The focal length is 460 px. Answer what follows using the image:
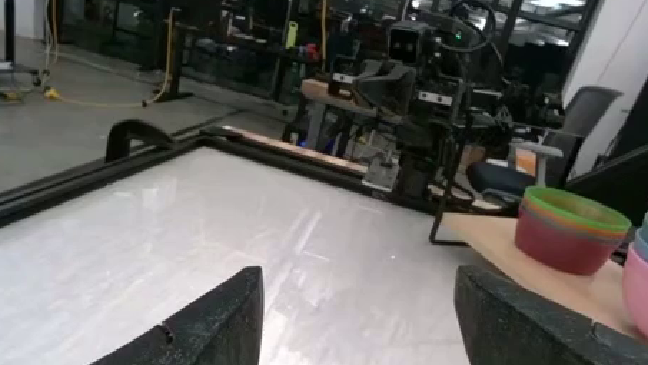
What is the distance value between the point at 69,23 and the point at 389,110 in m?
5.385

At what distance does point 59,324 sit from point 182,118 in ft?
13.008

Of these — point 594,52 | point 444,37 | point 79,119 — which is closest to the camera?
point 444,37

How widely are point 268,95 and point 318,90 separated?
9.274 feet

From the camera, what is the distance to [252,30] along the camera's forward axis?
4454 mm

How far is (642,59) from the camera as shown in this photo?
4.217m

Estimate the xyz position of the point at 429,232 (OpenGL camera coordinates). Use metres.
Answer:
(0.150, -0.072, -0.658)

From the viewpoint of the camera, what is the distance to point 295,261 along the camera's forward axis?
50.5 cm

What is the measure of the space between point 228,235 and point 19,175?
2532mm

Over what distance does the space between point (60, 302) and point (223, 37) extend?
4337 mm

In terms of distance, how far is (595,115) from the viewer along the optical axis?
2.550 m

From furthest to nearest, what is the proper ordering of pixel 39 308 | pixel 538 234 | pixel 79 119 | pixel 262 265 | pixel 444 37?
pixel 79 119, pixel 444 37, pixel 538 234, pixel 262 265, pixel 39 308

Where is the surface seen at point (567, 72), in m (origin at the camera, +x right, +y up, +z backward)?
(2.264, 1.022, -4.378)

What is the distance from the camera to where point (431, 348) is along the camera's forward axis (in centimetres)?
41.0

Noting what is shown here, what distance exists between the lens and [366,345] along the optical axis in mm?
393

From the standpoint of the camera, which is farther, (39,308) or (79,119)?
(79,119)

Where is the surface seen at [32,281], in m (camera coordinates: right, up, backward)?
(-0.235, -0.080, -0.364)

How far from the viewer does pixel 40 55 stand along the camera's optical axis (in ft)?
15.329

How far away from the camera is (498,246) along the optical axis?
572 millimetres

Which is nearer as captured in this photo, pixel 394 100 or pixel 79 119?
pixel 394 100

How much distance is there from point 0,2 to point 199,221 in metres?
5.084

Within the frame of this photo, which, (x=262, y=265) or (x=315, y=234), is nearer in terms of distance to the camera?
(x=262, y=265)

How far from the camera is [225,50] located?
4.918 metres
